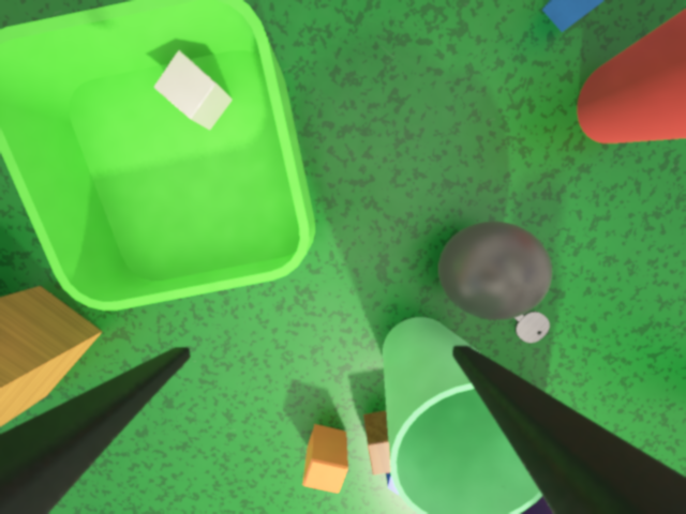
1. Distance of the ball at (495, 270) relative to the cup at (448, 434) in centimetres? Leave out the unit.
12.3
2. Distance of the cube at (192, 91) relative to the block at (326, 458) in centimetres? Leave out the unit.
27.8
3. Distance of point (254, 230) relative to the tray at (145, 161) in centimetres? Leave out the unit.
9.0
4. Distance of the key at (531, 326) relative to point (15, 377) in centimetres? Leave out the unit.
36.4
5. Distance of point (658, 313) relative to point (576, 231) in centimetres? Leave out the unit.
11.2
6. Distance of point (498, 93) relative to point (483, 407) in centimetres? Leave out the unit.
22.2
